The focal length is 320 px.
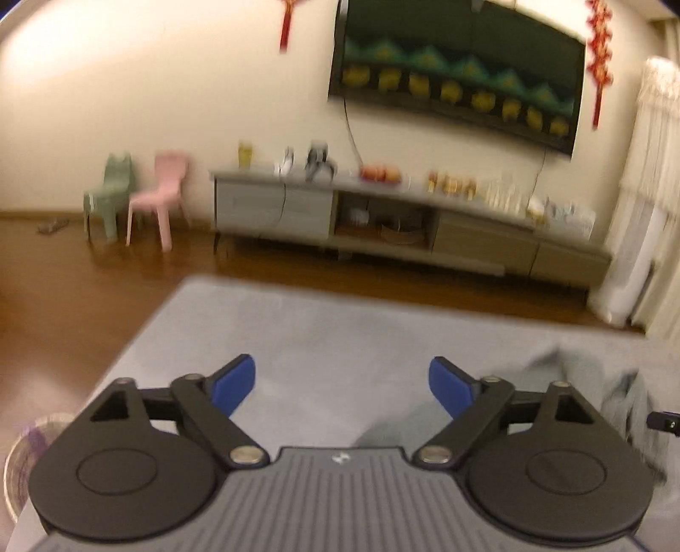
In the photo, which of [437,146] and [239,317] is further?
[437,146]

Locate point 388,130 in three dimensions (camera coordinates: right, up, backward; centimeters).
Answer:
(25.2, 84.8, -154.1)

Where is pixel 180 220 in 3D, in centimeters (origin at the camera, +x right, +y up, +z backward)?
(-102.3, 43.8, -182.4)

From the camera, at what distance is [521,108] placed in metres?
1.32

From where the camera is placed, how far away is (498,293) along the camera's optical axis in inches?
62.52

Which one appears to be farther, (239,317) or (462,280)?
(462,280)

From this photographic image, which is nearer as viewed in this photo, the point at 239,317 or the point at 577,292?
the point at 239,317

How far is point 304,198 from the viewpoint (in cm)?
143.1

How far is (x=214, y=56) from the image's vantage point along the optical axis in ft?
4.39

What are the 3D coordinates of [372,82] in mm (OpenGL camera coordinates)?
(158, 1033, -1347)

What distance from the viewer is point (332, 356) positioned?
0.36 m

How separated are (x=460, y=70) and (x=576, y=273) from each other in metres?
1.29

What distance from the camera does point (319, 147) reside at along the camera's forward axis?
5.087 feet

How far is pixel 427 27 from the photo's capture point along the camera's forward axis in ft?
3.82

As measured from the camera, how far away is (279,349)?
14.15 inches

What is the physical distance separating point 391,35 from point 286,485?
1.76 m

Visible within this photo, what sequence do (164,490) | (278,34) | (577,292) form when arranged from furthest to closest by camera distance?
(577,292) → (278,34) → (164,490)

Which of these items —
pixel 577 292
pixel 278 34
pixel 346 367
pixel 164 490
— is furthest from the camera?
pixel 577 292

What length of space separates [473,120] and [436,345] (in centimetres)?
149.8

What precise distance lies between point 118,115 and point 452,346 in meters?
2.29

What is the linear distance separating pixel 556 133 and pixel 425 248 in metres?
1.09

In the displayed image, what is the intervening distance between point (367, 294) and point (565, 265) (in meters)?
1.15

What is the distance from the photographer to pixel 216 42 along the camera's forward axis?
1.29m
